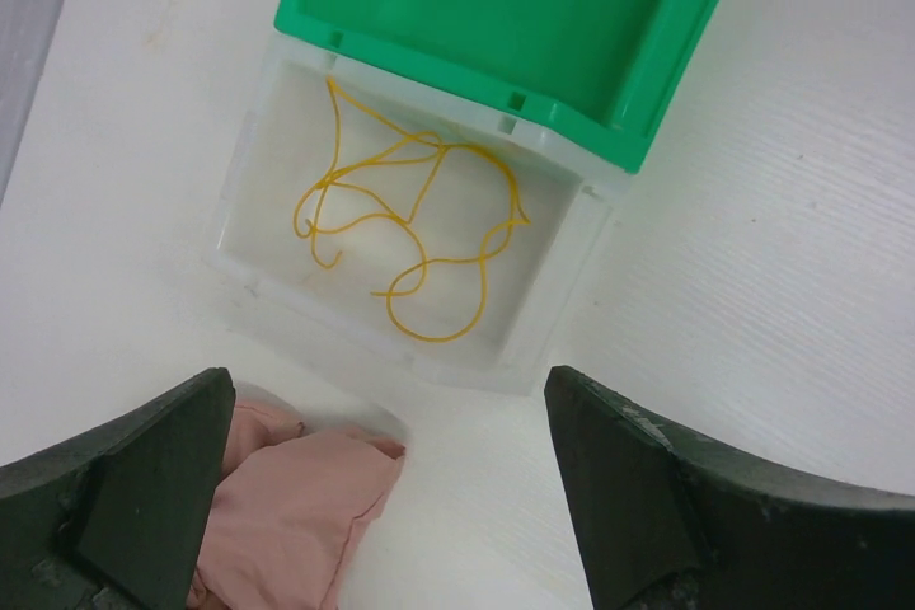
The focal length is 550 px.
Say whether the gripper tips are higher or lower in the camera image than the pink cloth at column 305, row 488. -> Higher
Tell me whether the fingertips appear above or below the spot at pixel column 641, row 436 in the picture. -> Above
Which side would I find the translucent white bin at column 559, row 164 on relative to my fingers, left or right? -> Right
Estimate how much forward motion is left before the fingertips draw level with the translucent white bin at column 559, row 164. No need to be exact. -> 0.11 meters
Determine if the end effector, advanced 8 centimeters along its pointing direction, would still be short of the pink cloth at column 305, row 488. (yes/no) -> No
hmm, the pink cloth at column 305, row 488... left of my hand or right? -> Left
